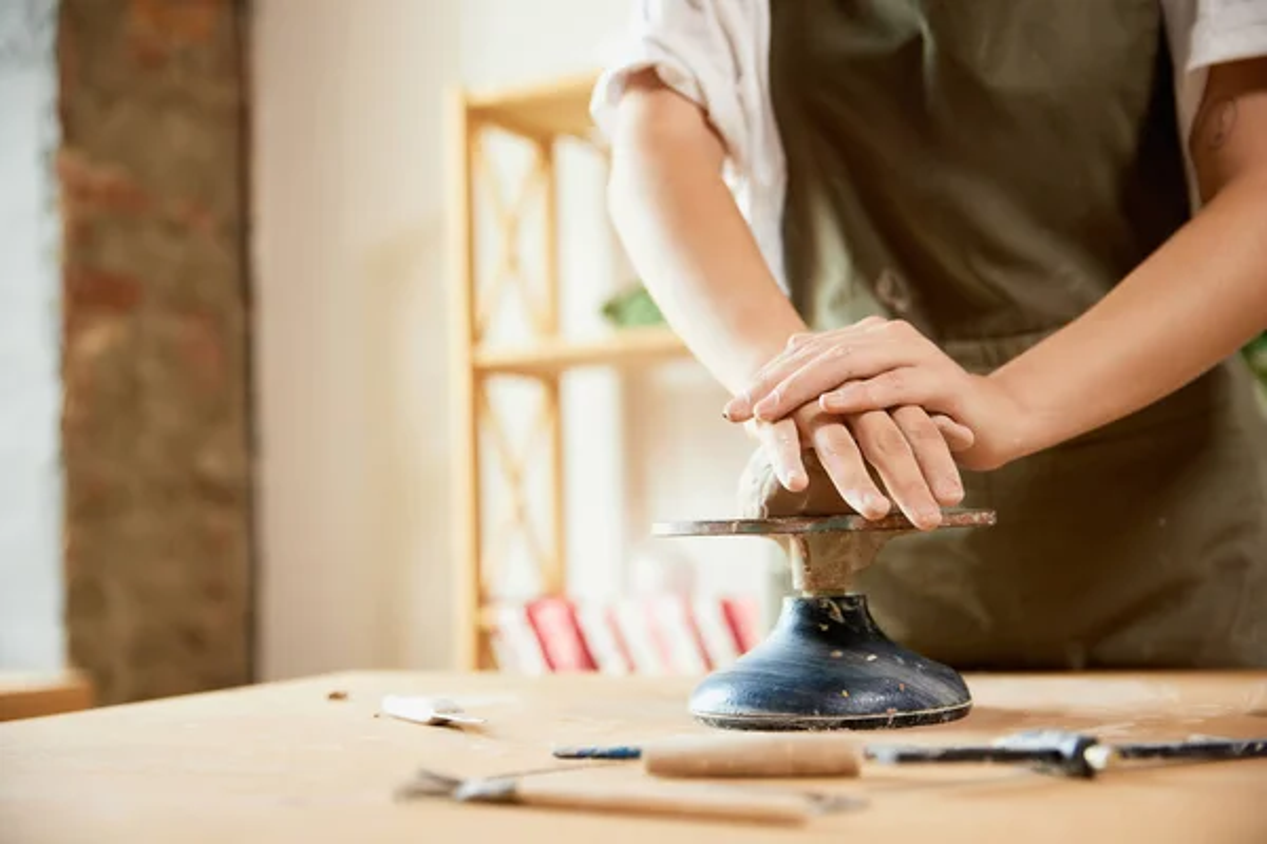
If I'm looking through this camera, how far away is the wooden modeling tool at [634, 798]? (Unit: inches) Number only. 41.0
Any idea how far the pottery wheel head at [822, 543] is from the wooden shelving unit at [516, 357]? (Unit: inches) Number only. 65.2
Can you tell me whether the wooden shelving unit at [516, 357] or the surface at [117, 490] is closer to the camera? wooden shelving unit at [516, 357]
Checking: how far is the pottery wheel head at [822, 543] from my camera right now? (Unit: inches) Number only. 53.3
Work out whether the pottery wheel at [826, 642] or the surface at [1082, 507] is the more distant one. surface at [1082, 507]
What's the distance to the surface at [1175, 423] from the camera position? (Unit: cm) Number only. 168.2
